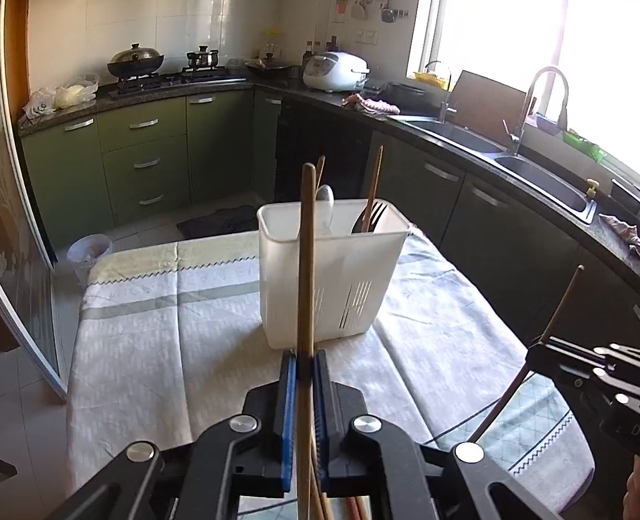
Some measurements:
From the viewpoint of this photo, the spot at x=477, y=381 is 14.3 in away.
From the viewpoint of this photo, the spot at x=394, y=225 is 13.4 in away.
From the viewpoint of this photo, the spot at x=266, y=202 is 76.1 in away.
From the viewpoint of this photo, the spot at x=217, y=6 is 63.1 in away.
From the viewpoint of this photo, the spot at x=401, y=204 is 45.2 in away.
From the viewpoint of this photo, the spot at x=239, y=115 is 65.8 in away.
